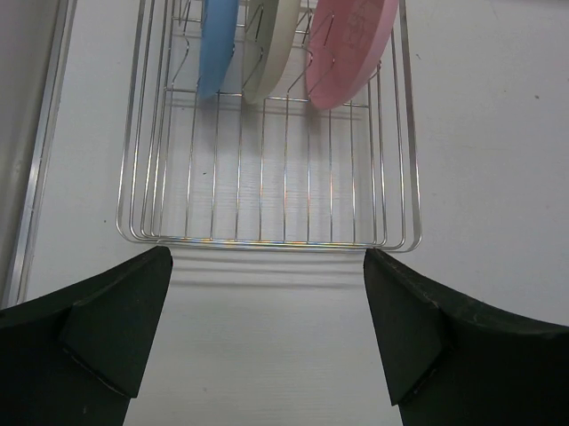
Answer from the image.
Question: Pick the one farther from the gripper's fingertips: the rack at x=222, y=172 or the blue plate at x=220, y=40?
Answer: rack

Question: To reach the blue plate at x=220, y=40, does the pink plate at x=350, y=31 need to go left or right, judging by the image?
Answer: left

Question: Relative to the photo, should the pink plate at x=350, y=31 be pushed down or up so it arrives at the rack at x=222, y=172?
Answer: down

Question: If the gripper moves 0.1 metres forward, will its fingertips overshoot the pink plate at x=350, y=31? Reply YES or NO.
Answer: NO

